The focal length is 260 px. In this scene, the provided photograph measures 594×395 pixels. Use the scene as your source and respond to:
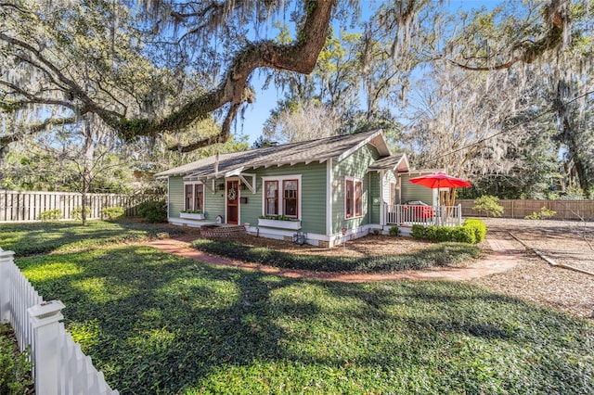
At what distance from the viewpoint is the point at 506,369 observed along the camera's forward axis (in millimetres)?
2623

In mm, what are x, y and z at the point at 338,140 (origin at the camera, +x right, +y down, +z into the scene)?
(1803, -2492, 11336)

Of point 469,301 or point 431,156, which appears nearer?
point 469,301

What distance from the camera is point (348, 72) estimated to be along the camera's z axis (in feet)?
60.8

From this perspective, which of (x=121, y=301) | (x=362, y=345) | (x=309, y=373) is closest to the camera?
(x=309, y=373)

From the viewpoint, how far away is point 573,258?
294 inches

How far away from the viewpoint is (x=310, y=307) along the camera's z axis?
3.87 meters

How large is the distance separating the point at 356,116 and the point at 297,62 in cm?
2195

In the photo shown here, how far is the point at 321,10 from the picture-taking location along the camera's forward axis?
4926mm

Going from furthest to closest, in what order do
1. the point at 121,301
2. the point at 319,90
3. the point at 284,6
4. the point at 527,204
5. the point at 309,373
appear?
1. the point at 319,90
2. the point at 527,204
3. the point at 284,6
4. the point at 121,301
5. the point at 309,373

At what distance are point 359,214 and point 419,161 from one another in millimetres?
8795

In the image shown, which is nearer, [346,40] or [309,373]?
[309,373]

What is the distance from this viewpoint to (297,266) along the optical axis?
21.1 feet

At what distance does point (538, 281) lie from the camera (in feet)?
18.1

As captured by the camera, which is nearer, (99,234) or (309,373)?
(309,373)

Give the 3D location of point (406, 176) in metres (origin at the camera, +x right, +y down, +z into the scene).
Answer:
(5.98, -1.13, 14.11)

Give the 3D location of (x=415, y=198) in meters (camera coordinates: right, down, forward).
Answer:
(6.24, 0.07, 13.70)

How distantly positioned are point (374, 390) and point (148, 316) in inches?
112

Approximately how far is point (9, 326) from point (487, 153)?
23136 mm

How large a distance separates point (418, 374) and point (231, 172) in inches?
338

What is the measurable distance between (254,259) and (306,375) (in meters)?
4.68

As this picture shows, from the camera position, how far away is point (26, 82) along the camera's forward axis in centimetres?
740

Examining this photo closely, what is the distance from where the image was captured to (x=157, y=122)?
20.9ft
